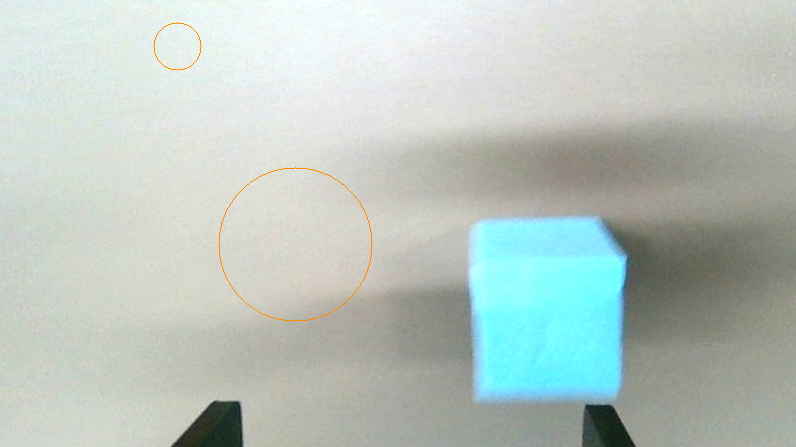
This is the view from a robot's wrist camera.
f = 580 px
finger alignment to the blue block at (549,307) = right 48 mm, up 15 mm
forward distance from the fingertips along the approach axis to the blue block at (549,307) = 59 mm
